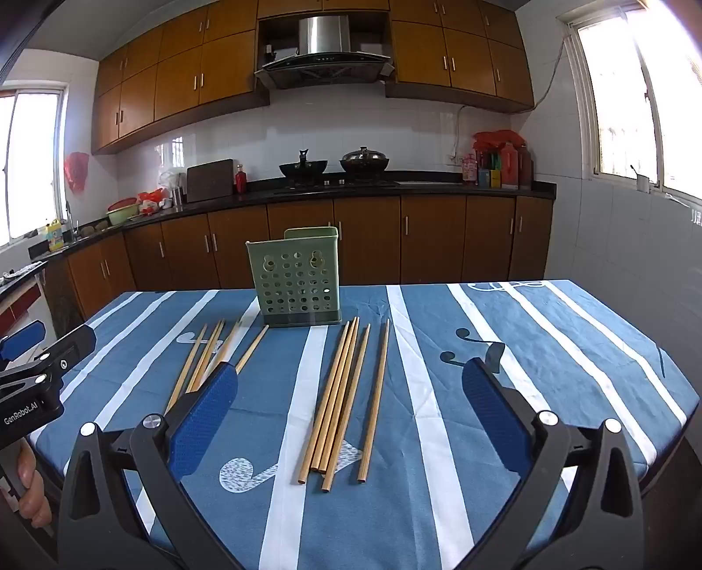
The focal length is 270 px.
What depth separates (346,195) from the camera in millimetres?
1443

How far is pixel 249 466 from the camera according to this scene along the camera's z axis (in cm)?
19.6

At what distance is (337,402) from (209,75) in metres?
2.042

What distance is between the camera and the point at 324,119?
1.750 m

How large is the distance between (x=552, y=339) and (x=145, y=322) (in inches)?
29.29

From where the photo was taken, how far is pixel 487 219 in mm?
1518

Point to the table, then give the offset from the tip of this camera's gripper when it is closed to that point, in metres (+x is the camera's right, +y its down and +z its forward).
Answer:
[571, 351], offset (0.337, 0.066, 0.176)

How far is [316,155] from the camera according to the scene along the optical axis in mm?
1854

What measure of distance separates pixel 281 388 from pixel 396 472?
165 mm

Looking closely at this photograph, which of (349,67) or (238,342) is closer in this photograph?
(238,342)

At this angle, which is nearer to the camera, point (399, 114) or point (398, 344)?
point (398, 344)

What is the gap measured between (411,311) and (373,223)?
1125 millimetres

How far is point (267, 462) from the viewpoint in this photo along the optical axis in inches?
7.97

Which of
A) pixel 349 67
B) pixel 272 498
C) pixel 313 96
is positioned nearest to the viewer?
pixel 272 498

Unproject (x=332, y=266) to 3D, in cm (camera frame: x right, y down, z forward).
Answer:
(-2.7, -2.6, 39.3)

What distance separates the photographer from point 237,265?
1.561 meters

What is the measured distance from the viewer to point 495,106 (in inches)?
63.07

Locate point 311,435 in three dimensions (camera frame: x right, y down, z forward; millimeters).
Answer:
(-38, 145, 231)
